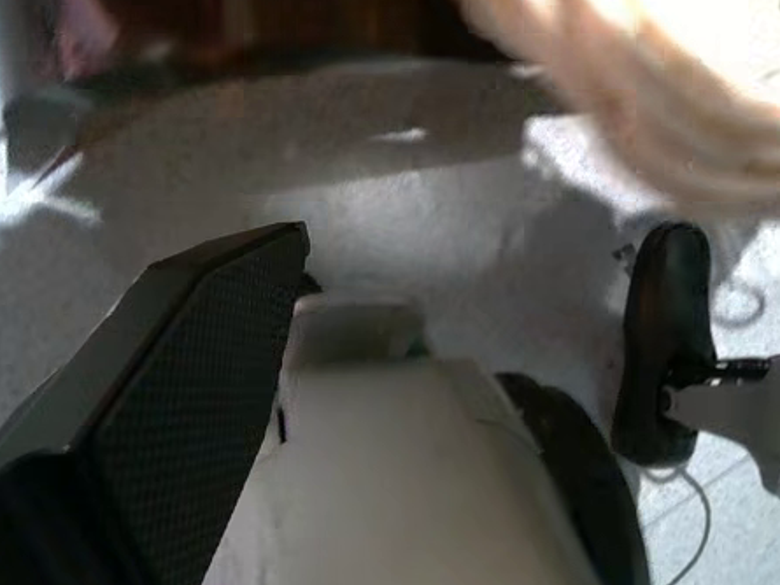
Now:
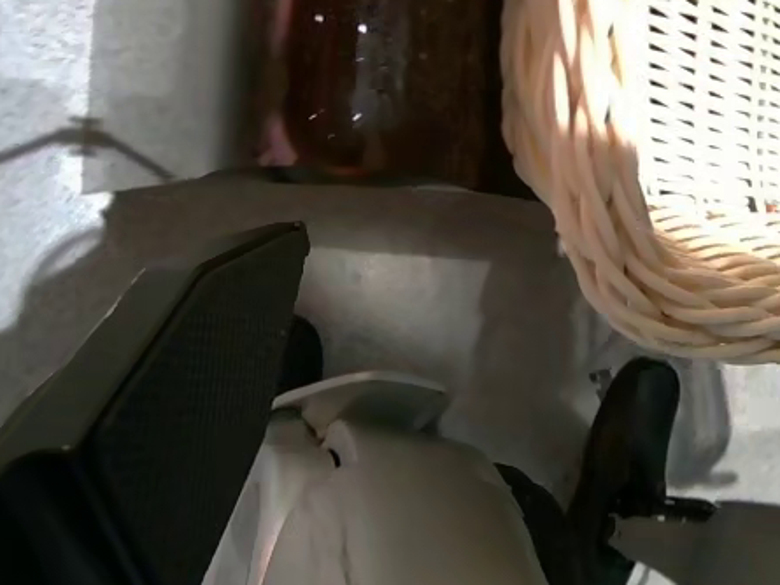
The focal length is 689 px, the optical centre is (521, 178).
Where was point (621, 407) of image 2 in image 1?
[652, 279]
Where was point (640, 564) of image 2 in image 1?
[703, 432]
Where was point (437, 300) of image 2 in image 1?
[435, 215]
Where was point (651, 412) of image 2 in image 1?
[684, 277]
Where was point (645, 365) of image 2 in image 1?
[669, 230]
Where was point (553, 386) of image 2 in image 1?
[577, 274]
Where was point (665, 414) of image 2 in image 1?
[699, 275]
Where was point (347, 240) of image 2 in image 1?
[323, 175]
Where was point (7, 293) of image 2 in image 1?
out of view
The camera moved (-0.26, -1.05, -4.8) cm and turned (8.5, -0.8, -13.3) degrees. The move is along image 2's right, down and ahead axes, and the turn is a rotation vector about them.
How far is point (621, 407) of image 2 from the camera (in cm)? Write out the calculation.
Match in image 1: (652, 279)
Lens distortion: small
Without the rotation = (652, 279) rotated by (-8.5, 0.8, 13.3) degrees = (627, 416)
Parallax in y = 416 - 407 = 9 px, too small to triangulate
Depth: about 55.5 cm
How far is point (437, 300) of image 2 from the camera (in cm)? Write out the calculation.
Match in image 1: (435, 215)
Lens distortion: small
Without the rotation = (435, 215) rotated by (-8.5, 0.8, 13.3) degrees = (425, 298)
Parallax in x = 425 - 437 = -12 px
Pixels from centre = 425 - 521 = -96 px
Depth = (focal length * move right - pixels from centre * move ahead) / parallax = (689 * (-0.26) - (-96) * (-4.8)) / (-12) = (-179.14 - 460.8) / (-12) = -639.94 / (-12) = 53.3 cm
